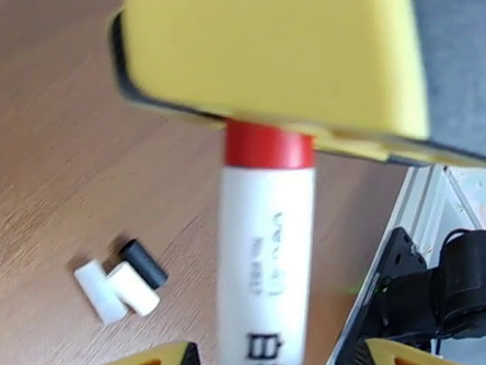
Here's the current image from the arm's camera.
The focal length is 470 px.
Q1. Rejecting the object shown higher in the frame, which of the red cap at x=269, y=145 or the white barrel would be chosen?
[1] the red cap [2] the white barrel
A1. 2

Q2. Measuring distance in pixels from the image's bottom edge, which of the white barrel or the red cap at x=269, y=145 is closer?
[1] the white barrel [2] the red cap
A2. 1

